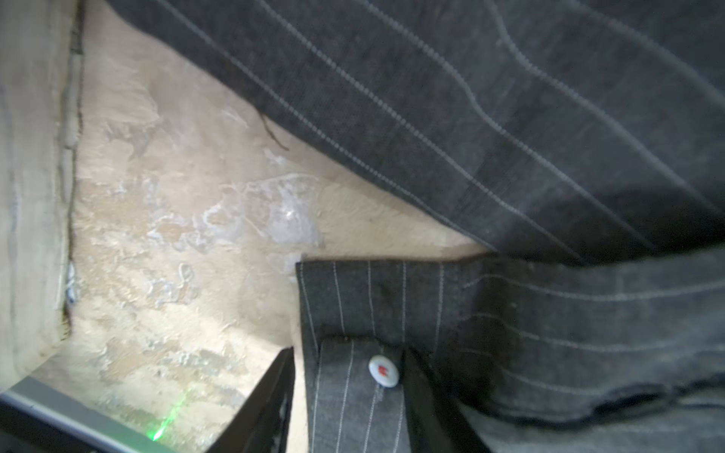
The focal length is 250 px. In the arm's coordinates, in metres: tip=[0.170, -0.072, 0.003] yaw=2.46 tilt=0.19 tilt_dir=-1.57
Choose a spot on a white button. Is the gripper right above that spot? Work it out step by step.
White button: pixel (383, 370)
Spot straight below the gripper: (346, 365)
Error right in the picture ≈ 0.013 m
Error up in the picture ≈ 0.006 m
Picture right, in the arm's axes = (cos(yaw), sin(yaw)) = (cos(2.46), sin(2.46)) = (-0.777, 0.630)
Picture up, in the arm's axes = (-sin(yaw), cos(yaw)) = (-0.630, -0.777)
Move = error right × picture right + error up × picture up = 0.013 × (-0.777, 0.630) + 0.006 × (-0.630, -0.777) = (-0.014, 0.004) m
Target = tip + move = (0.170, -0.072) + (-0.014, 0.004) = (0.156, -0.068) m
Length of the move = √((-0.014)² + 0.004²) = 0.015 m
Lined up (within 0.02 m)? 0.015 < 0.02, so yes
